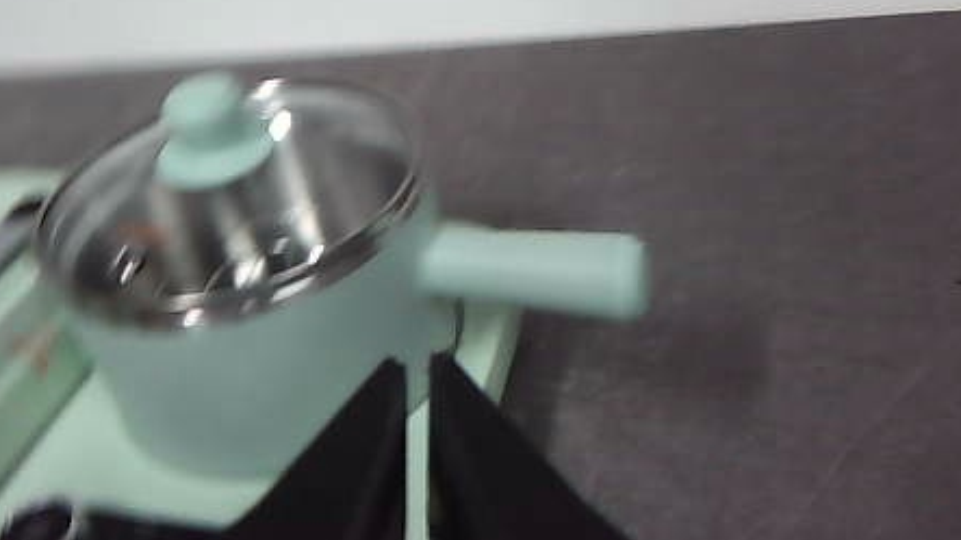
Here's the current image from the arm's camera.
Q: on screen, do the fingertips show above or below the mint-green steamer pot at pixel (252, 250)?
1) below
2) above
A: 1)
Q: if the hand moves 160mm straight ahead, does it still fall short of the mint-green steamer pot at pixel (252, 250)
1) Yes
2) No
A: 1)
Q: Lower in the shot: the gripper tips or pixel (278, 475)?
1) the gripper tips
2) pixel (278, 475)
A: 2)
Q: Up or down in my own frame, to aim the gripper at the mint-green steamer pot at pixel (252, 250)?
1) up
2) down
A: 2)
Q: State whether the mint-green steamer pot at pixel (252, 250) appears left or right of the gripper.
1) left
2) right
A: 1)
